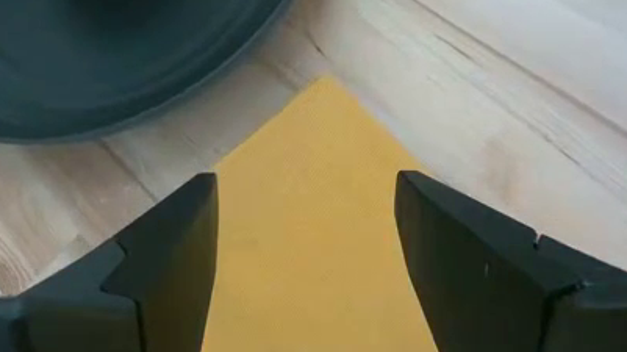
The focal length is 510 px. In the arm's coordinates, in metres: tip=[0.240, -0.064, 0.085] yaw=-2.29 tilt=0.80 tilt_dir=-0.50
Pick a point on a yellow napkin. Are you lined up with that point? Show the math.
Yellow napkin: pixel (315, 312)
Where the gripper would land, going straight down: (339, 247)
Gap right in the picture: about -0.009 m
Gap up in the picture: about -0.023 m
Picture right, in the arm's axes = (cos(yaw), sin(yaw)) = (cos(-2.29), sin(-2.29)) = (-0.659, -0.752)
Picture up, in the arm's axes = (-sin(yaw), cos(yaw)) = (0.752, -0.659)
Move = gap right * picture right + gap up * picture up = -0.009 * (-0.659, -0.752) + (-0.023) * (0.752, -0.659) = (-0.011, 0.022) m
New position = tip + move = (0.240, -0.064) + (-0.011, 0.022) = (0.229, -0.042) m
Length of the move = sqrt((-0.011)^2 + 0.022^2) = 0.025 m
Lined up (within 0.02 m)? 0.025 >= 0.02, so no
